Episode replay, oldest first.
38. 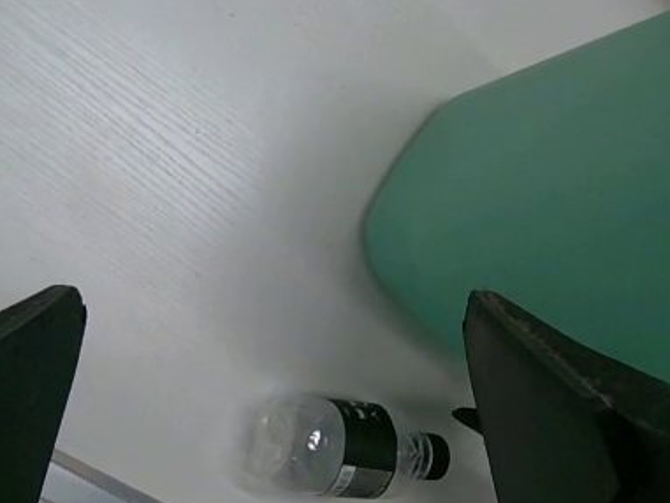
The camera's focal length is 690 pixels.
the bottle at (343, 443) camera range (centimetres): 43
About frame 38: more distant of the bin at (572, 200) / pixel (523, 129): pixel (523, 129)
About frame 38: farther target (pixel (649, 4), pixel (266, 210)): pixel (649, 4)
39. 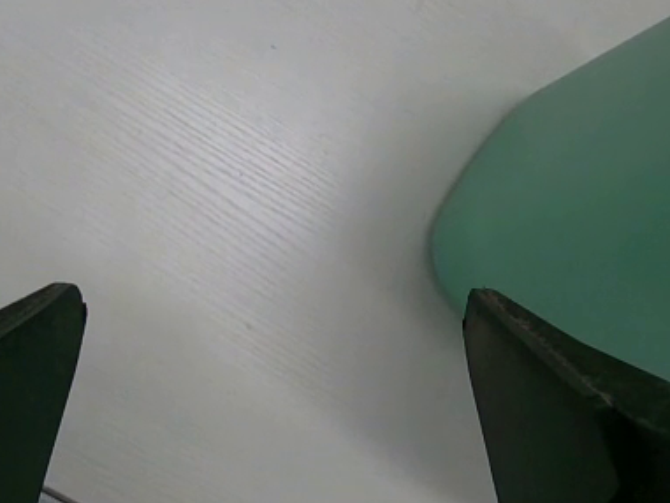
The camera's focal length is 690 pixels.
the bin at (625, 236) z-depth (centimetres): 27
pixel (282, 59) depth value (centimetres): 43
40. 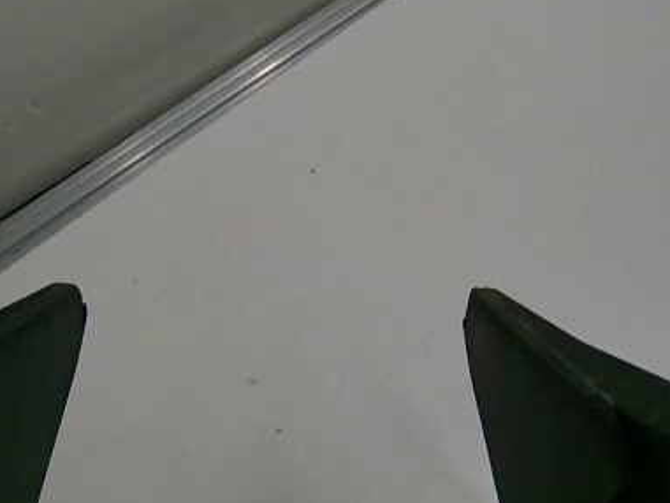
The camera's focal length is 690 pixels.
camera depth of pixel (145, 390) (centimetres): 35
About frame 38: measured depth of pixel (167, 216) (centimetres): 43
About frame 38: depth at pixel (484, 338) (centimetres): 14
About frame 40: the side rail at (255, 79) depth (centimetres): 45
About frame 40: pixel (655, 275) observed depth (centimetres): 34
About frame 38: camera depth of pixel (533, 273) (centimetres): 35
